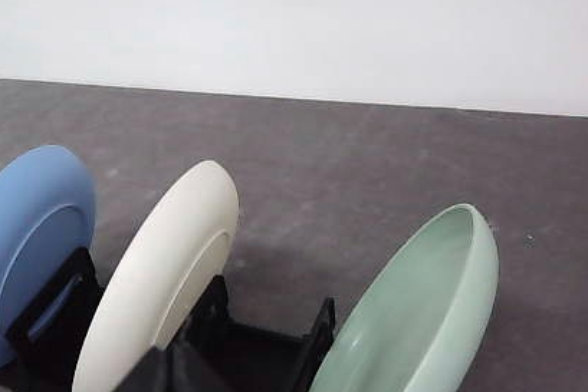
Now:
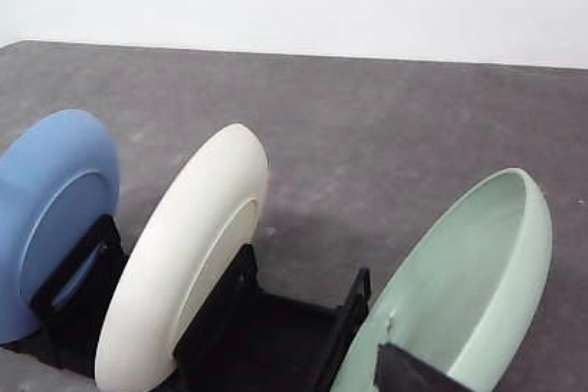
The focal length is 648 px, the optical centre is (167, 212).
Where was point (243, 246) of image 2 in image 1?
[215, 277]
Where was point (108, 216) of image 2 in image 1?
[84, 248]
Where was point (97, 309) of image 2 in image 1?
[71, 341]
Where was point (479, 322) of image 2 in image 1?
[431, 344]
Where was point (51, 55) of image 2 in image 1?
[27, 93]
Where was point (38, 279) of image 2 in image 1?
[14, 309]
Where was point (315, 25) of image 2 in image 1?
[282, 69]
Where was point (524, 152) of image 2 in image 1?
[477, 191]
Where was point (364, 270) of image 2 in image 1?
[329, 300]
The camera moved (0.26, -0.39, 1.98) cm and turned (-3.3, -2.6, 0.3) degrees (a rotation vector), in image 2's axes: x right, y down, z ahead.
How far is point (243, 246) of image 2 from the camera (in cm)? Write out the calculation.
In image 1: (215, 277)
Lens distortion: small
Corrected for the turn = (215, 277) rotated by (3.3, 2.6, -0.3) degrees = (245, 239)
Parallax in y = 239 - 246 = -7 px, too small to triangulate
Depth ≈ 47.5 cm
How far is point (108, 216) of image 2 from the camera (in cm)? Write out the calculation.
In image 1: (84, 248)
Lens distortion: small
Corrected for the turn = (84, 248) rotated by (3.3, 2.6, -0.3) degrees = (114, 211)
Parallax in x = 114 - 108 = 6 px, too small to triangulate
Depth ≈ 55.2 cm
